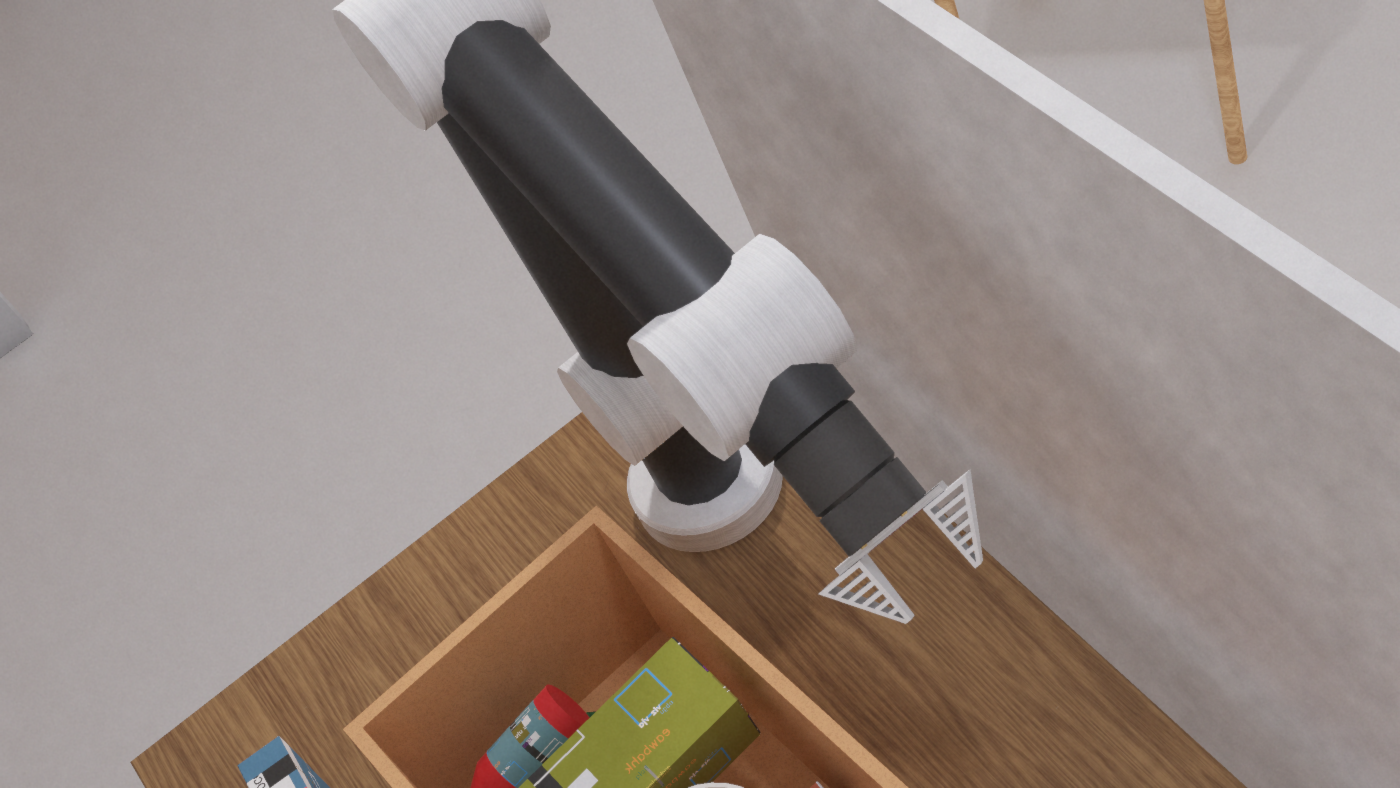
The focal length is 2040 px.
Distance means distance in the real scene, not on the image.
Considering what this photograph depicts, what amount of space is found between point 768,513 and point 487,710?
0.993 ft

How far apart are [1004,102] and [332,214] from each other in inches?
99.91

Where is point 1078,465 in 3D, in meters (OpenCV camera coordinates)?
(0.289, 0.055, 1.557)

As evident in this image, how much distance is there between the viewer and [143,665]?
10.228 feet

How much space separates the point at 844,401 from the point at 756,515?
43.8 cm

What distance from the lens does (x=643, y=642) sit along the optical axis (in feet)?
5.646

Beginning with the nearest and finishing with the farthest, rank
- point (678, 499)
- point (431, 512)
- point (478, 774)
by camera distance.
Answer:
point (478, 774)
point (678, 499)
point (431, 512)

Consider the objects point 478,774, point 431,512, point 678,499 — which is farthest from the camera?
point 431,512

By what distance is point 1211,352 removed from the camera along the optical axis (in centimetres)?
120.3

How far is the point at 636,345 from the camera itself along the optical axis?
132.4cm

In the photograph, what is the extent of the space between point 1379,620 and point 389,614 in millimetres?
905

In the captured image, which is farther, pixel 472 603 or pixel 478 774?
pixel 472 603

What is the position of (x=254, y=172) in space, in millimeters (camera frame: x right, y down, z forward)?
(-819, -407, 3746)

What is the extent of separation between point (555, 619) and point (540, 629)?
1.5cm

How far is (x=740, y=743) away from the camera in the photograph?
1.515 m

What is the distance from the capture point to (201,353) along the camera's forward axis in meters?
3.498

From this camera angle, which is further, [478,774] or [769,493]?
[769,493]

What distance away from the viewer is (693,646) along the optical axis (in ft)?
5.384

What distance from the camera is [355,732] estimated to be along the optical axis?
1551mm

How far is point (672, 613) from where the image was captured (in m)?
1.605

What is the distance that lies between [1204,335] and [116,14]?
3429mm

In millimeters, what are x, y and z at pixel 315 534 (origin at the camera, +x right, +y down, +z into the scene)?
(-598, 219, 3170)
